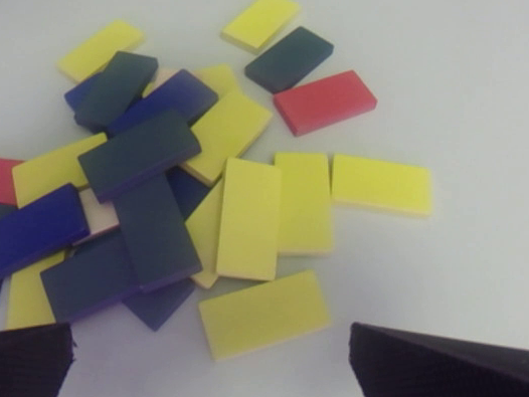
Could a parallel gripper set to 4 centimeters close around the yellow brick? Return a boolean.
true

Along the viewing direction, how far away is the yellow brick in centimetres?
approximately 15.3 centimeters

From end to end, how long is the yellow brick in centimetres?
approximately 4.2 centimeters

